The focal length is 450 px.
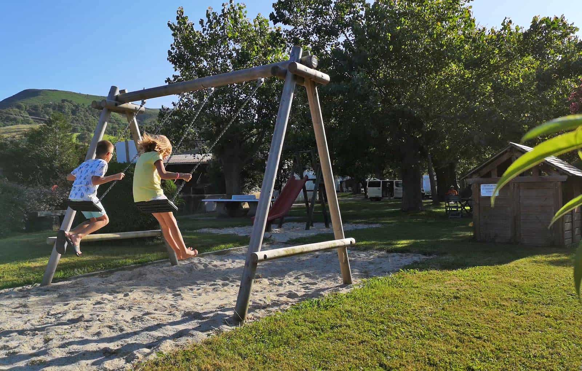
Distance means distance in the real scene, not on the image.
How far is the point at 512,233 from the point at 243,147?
14152 millimetres

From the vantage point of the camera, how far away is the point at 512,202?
28.9 ft

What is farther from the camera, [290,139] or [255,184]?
[255,184]

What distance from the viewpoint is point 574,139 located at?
0.62 m

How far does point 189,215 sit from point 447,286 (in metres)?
18.1

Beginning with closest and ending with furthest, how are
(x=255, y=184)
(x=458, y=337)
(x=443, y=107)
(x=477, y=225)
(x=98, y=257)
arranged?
(x=458, y=337) → (x=98, y=257) → (x=477, y=225) → (x=443, y=107) → (x=255, y=184)

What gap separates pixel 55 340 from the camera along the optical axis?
364 cm

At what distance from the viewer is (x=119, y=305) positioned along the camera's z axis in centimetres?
471

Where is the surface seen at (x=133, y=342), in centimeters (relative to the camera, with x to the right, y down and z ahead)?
(-123, 123, 355)

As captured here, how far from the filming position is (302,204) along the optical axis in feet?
105

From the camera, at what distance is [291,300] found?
4.90 m

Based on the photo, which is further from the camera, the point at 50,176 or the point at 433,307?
the point at 50,176

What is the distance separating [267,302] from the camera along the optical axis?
15.8 feet

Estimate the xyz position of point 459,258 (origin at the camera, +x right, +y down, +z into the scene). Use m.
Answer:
(2.65, 1.15, 7.16)

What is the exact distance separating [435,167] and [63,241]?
2248 centimetres

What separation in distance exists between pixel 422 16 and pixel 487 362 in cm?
1556

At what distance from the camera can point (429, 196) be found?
142 feet

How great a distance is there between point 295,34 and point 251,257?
1714 centimetres

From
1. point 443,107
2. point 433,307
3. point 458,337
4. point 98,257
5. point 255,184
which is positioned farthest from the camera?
point 255,184

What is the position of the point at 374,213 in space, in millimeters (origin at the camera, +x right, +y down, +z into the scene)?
(3737, 1251, 20438)

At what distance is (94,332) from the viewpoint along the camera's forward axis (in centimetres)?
383

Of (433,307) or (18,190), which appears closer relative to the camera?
(433,307)

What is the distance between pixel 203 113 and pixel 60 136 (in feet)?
82.3
